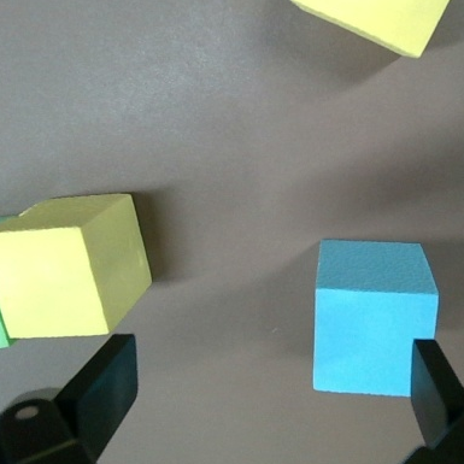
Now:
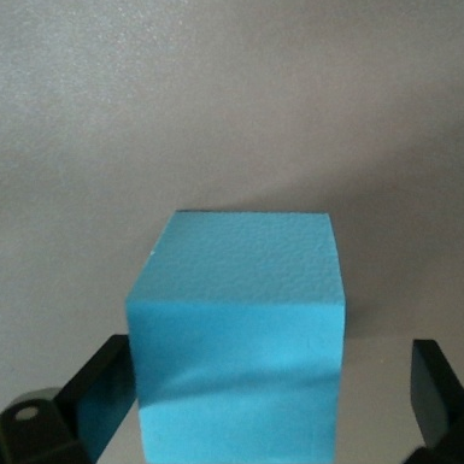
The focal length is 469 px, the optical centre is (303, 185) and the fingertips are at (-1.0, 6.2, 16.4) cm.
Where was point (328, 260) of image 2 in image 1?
[424, 271]
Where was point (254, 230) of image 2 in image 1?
[376, 252]
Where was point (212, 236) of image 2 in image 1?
[352, 255]
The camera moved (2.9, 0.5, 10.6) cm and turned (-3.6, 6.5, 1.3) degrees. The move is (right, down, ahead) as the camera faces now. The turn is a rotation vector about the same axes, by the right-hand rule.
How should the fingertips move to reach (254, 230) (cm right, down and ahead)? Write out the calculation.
Match in image 1: (376, 252)
Lens distortion: small
Without the rotation = (376, 252) rotated by (3.6, -6.5, -1.3) degrees = (323, 221)
Disparity in x = 323 - 254 = 69 px
Pixels from centre = 323 - 303 = 20 px
Depth = (focal length * move right - pixels from centre * move ahead) / disparity = (469 * 2.9 - 20 * 10.6) / 69 = (1360.1 - 212) / 69 = 1148.1 / 69 = 16.6 cm
Right of the camera = (x - centre x) * depth / focal length = (254 - 303) * 16.6 / 469 = -1.7 cm
Down from the camera = (y - centre y) * depth / focal length = (230 - 185) * 16.6 / 469 = 1.6 cm
Offset = (right, down, depth) - fingertips = (-1.7, 1.6, 16.6) - (-1.0, 6.2, 16.4) = (-0.7, -4.6, 0.2) cm
Would the fingertips close on that exact spot? no
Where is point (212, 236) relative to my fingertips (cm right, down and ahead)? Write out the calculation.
Match in image 1: (352, 255)
Lens distortion: small
Without the rotation = (352, 255) rotated by (3.6, -6.5, -1.3) degrees = (300, 224)
Disparity in x = 300 - 212 = 88 px
Pixels from centre = 300 - 303 = -3 px
Depth = (focal length * move right - pixels from centre * move ahead) / disparity = (469 * 2.9 - (-3) * 10.6) / 88 = (1360.1 - (-31.8)) / 88 = 1391.9 / 88 = 15.8 cm
Right of the camera = (x - centre x) * depth / focal length = (212 - 303) * 15.8 / 469 = -3.1 cm
Down from the camera = (y - centre y) * depth / focal length = (236 - 185) * 15.8 / 469 = 1.7 cm
Offset = (right, down, depth) - fingertips = (-3.1, 1.7, 15.8) - (-1.0, 6.2, 16.4) = (-2.1, -4.5, -0.6) cm
Would the fingertips close on that exact spot? no
